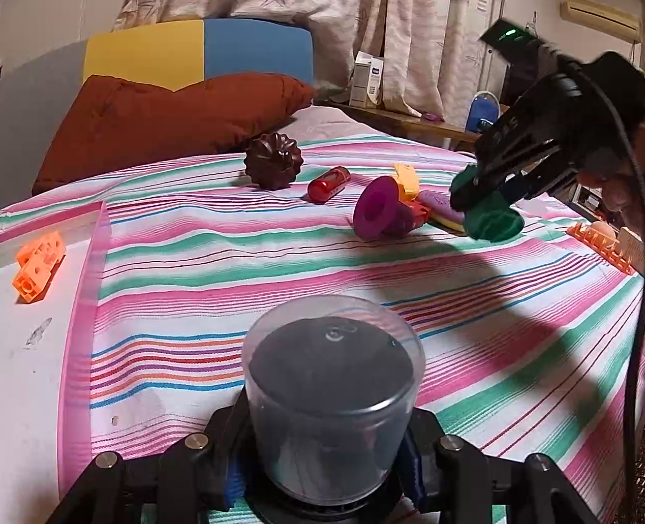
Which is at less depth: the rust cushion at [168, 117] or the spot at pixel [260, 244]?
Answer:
spot at pixel [260, 244]
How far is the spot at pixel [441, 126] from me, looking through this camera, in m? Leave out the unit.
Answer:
1.039
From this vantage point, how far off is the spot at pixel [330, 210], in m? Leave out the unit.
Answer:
0.299
